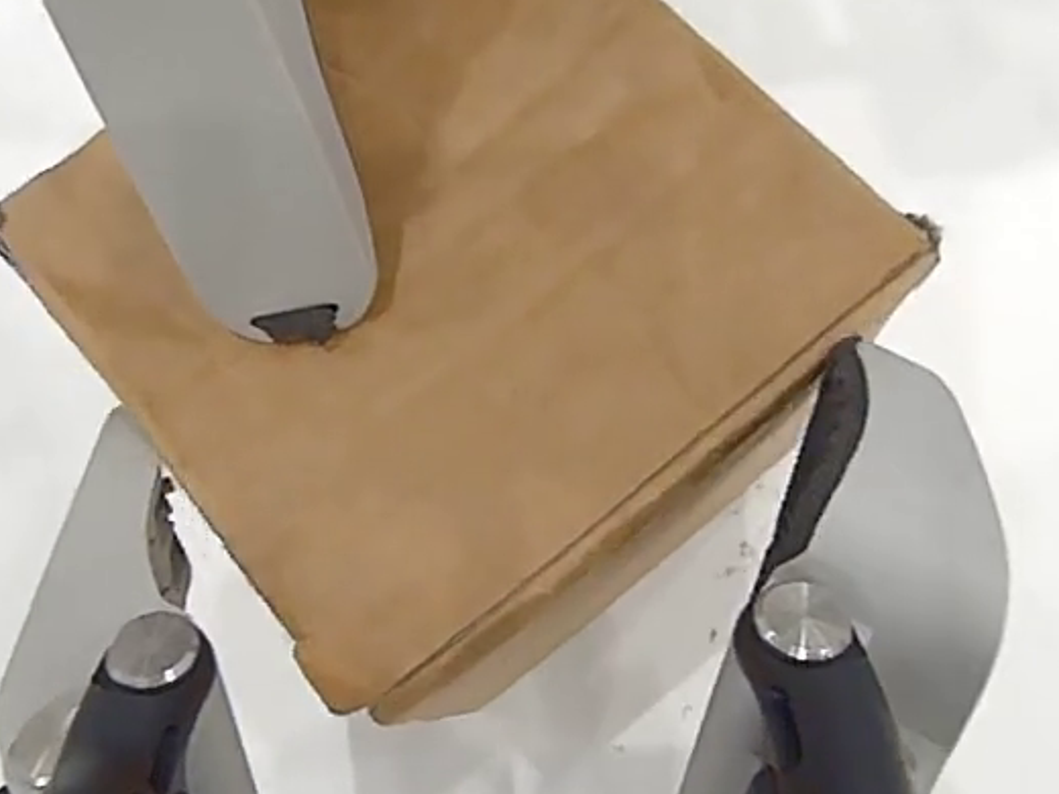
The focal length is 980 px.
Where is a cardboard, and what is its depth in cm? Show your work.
Location: (622, 263)
Endpoints: (191, 494), (734, 68)
Apparent size = √((734 − 191)² + (494 − 68)²) = 690 px
Physical size ≈ 8.1 cm
Distance from the camera = focal length × physical size / apparent size = 980 × 8.1 / 690 = 11.5 cm
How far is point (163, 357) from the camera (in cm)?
12.3
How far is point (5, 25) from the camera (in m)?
0.238
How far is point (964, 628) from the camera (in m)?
0.086
